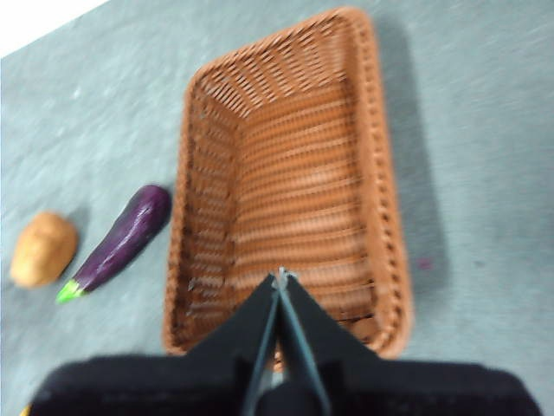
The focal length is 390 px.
The eggplant at 120,238 lies at a distance from the basket at 286,173 of about 0.198 metres.
From the camera's viewpoint, the closer of the eggplant at 120,238 and the point at 452,58 is the point at 452,58.
Relative to the camera, the potato at 44,250 sits at a depth of 0.453 metres.
The basket at 286,173 appears at a camera distance of 0.360 metres.
The point at 241,158 is at a depth of 0.389 metres.
Seen from the camera, the point at 61,311 lies at a depth of 0.469 metres.
In terms of distance to the camera, between the point at 515,113 and the point at 310,382 the larger belongs to the point at 515,113.
